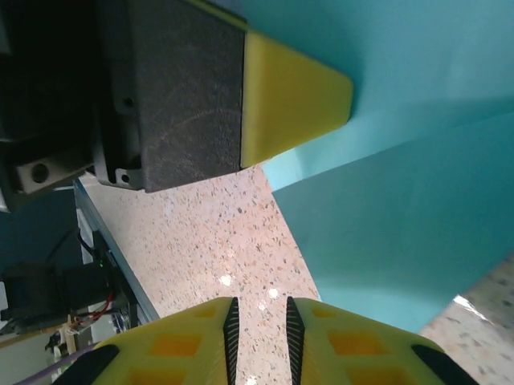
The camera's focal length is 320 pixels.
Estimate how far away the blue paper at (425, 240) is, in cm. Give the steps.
Actual size: about 5.1 cm
Endpoints: (391, 148), (448, 303)
Apparent size = sqrt((448 - 391)^2 + (303 - 148)^2) = 165 px
Distance = focal length * actual size / apparent size = 320 * 5.1 / 165 = 9.9 cm
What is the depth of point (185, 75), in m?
0.081
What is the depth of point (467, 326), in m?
0.093
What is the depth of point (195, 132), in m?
0.087
